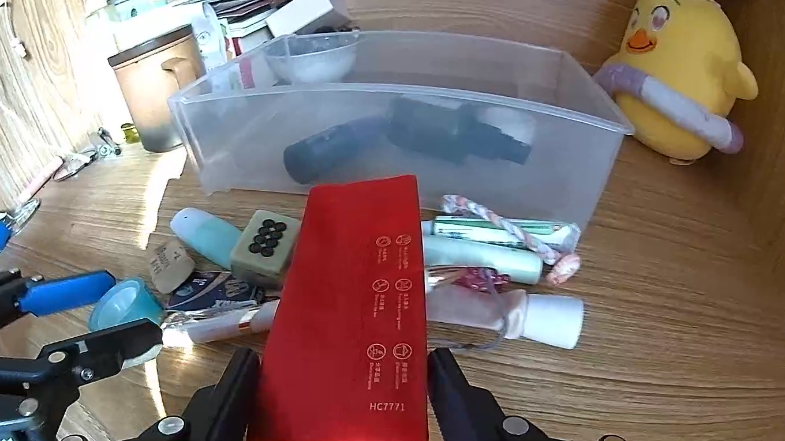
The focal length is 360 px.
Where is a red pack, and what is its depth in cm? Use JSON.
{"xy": [341, 394], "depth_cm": 9.9}
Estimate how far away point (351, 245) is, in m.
0.14
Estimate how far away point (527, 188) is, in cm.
16.3
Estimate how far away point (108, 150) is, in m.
0.35
